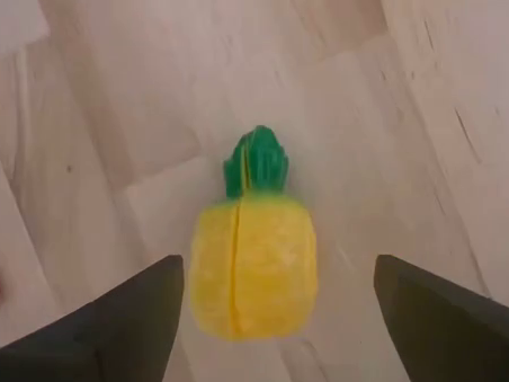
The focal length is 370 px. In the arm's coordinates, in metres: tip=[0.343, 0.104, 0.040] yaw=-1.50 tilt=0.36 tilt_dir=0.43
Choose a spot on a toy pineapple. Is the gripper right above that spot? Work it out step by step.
Toy pineapple: pixel (255, 282)
Where the gripper would land: (286, 260)
Offset right in the picture ≈ -0.011 m
Offset up in the picture ≈ -0.007 m
Picture right, in the arm's axes = (cos(yaw), sin(yaw)) = (cos(-1.50), sin(-1.50)) = (0.071, -0.997)
Picture up, in the arm's axes = (-sin(yaw), cos(yaw)) = (0.997, 0.071)
Move = offset right × picture right + offset up × picture up = -0.011 × (0.071, -0.997) + (-0.007) × (0.997, 0.071) = (-0.008, 0.010) m
Goal = tip + move = (0.343, 0.104) + (-0.008, 0.010) = (0.335, 0.114) m
Distance to move = √((-0.008)² + 0.010²) = 0.013 m
Lined up (within 0.02 m)? 0.013 < 0.02, so yes
